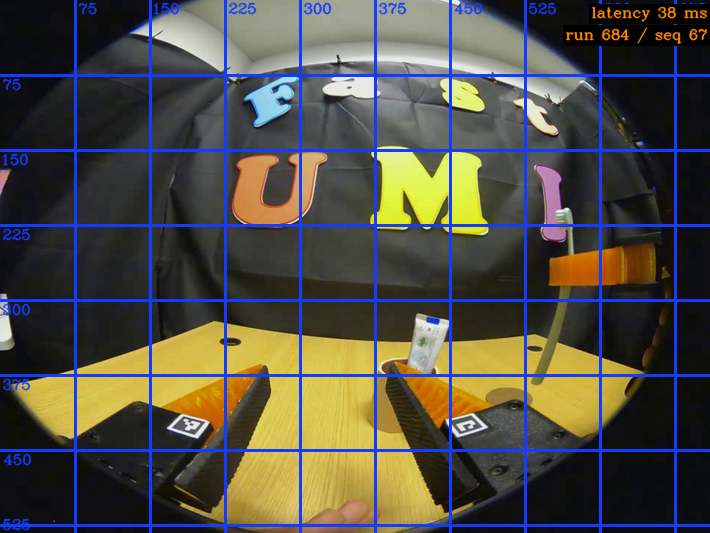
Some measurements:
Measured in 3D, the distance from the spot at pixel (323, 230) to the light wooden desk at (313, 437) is 21.9 inches.
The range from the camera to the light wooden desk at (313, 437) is 8.2 inches.
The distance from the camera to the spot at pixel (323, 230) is 25.3 inches.
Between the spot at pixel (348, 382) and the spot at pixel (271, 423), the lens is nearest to the spot at pixel (271, 423).
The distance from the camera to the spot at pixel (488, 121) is 24.9 inches.
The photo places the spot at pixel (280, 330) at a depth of 25.1 inches.
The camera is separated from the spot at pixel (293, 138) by 26.6 inches.
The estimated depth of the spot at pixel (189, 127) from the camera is 23.1 inches.
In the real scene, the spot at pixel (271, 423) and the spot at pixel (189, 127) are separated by 41.5 inches, point to point.
